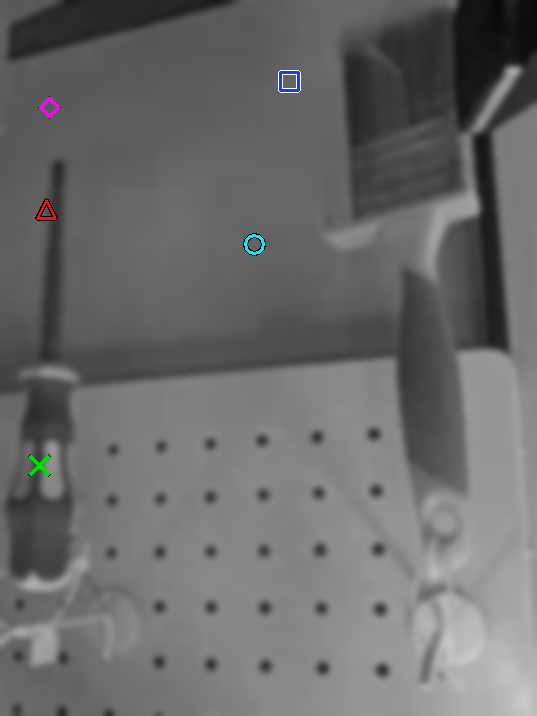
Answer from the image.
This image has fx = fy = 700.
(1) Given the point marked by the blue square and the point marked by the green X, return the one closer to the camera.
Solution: The point marked by the green X
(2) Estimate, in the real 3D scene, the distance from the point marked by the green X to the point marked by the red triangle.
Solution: Approximately 0.241 m
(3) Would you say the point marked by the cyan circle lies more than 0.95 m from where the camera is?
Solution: No
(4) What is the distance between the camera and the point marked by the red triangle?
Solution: Approximately 0.481 m
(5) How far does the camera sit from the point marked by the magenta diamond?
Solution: Approximately 0.505 m
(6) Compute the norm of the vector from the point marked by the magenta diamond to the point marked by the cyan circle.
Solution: Approximately 0.194 m
